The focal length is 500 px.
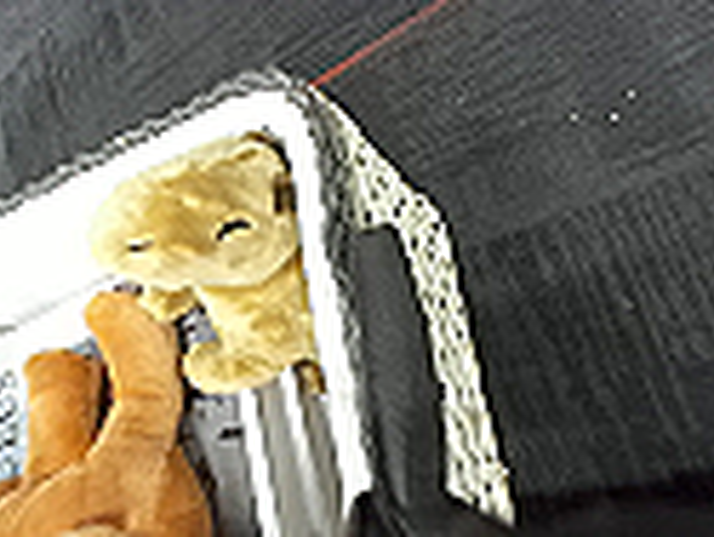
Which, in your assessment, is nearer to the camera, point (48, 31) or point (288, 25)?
point (288, 25)

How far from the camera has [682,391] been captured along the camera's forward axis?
1.415 ft

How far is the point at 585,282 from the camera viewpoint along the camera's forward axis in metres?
0.465

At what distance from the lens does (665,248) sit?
17.19 inches

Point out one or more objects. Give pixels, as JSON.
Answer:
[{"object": "basket", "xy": [431, 288]}]

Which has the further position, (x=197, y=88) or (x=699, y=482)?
(x=197, y=88)

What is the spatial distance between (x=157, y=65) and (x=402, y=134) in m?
0.417

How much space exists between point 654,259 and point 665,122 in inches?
4.54

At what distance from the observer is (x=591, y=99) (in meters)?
0.462

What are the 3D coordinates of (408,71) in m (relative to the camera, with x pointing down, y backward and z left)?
(-0.212, -0.542, -0.054)

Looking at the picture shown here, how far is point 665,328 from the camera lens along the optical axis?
0.437 metres

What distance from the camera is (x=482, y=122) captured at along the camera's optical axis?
0.507 m

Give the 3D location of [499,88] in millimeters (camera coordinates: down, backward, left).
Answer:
(-176, -498, -139)

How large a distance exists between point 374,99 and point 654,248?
0.313 metres

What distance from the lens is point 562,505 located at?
473 millimetres

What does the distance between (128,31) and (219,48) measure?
20.2 centimetres

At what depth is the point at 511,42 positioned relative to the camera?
49.3 centimetres

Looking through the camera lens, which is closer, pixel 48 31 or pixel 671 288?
pixel 671 288
